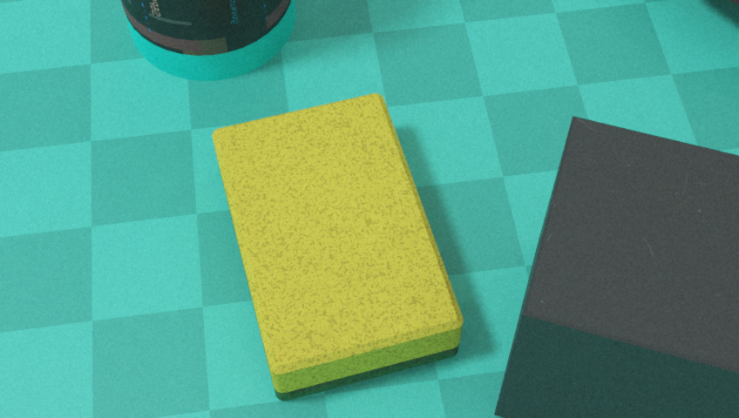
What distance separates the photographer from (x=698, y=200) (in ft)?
0.926

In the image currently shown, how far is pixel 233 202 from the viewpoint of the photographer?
340 mm

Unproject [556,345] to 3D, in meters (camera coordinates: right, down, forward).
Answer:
(0.049, 0.036, 0.274)

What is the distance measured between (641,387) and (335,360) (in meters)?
0.089

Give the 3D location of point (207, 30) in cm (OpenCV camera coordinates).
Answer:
(-5.7, -6.3, 37.2)

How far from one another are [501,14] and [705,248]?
168mm

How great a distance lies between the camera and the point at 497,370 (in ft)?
1.102

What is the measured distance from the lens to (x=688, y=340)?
0.261 m

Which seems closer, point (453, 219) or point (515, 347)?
point (515, 347)

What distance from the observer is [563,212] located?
0.280 meters

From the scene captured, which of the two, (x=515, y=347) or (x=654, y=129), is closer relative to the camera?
(x=515, y=347)

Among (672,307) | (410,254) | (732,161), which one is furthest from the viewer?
(410,254)

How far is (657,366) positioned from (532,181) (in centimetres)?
11.8

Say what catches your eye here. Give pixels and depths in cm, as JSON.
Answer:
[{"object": "sponge", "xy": [335, 246], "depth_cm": 33.1}]

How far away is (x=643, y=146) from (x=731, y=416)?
2.99 inches

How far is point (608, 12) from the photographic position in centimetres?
41.4

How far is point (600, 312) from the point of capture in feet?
0.870

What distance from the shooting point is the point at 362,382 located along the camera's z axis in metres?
0.334
